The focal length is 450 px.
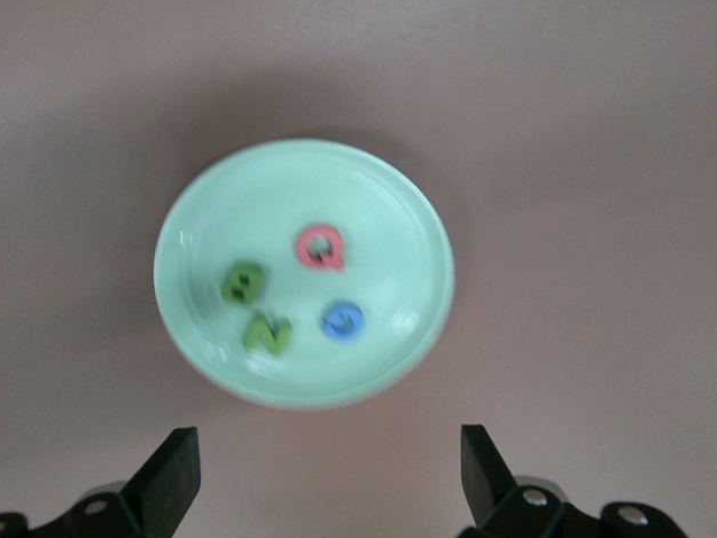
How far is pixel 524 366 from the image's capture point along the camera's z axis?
377mm

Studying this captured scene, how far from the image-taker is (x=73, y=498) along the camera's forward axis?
40.0 cm

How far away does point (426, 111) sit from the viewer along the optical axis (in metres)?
0.281

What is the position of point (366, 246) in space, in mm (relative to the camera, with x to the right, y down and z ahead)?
(6, -16, 313)

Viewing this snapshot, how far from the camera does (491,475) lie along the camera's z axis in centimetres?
11.4

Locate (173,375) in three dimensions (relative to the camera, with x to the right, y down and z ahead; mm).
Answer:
(-147, 85, 351)

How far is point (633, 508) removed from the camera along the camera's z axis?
95 mm

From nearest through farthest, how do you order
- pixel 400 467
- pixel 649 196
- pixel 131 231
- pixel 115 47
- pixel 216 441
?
pixel 115 47
pixel 131 231
pixel 649 196
pixel 216 441
pixel 400 467

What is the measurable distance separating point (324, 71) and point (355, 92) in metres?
0.022

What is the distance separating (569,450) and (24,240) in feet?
1.604

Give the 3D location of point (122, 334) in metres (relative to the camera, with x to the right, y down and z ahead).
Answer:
(-0.177, 0.049, 0.331)

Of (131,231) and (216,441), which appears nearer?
(131,231)

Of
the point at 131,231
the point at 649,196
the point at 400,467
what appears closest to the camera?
the point at 131,231

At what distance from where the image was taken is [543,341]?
36.7cm

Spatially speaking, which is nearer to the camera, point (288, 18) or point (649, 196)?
point (288, 18)

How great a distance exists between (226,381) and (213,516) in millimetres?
191

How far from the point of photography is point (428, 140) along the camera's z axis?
28.9 centimetres

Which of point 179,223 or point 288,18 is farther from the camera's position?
point 179,223

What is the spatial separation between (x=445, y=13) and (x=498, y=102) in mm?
63

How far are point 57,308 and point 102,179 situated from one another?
10.6 centimetres

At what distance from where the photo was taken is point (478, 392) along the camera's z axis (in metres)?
0.385

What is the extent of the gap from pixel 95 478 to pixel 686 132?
1.789 feet

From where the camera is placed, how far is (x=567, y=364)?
38.0 cm
